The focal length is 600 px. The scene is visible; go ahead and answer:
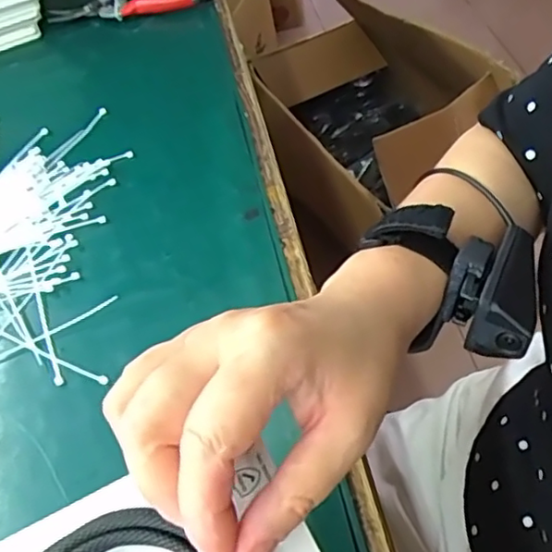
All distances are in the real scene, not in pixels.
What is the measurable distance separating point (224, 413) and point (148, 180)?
0.305m

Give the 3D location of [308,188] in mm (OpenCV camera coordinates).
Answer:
(58, -155, 1032)

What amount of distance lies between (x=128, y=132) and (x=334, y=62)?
1.046 meters

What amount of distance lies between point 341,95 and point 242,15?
37.2cm

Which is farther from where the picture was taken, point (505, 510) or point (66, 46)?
point (66, 46)

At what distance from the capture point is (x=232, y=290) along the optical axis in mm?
394

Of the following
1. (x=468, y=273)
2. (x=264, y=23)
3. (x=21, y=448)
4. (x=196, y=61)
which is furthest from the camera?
(x=264, y=23)

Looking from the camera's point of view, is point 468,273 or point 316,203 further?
point 316,203

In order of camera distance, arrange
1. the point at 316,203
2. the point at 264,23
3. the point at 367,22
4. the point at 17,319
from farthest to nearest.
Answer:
the point at 264,23 → the point at 367,22 → the point at 316,203 → the point at 17,319

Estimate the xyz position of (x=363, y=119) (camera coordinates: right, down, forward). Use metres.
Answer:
(0.212, -0.379, 1.401)

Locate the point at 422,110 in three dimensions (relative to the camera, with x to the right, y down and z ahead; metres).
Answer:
(0.366, -0.416, 1.434)

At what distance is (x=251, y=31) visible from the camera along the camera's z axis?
161.3 cm

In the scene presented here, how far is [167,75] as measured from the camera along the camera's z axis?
0.551 meters

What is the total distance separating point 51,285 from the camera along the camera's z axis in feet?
1.382

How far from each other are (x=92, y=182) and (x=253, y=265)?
15.7 centimetres

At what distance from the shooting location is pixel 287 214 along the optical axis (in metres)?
0.424

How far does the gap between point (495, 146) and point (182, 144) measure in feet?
0.810

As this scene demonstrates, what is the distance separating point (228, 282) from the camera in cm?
39.4

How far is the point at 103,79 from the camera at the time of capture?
22.08 inches

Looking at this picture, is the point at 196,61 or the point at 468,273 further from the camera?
the point at 196,61

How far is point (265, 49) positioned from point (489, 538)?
5.148ft

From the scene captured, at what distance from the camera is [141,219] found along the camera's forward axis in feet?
1.453

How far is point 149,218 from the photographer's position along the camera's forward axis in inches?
17.42
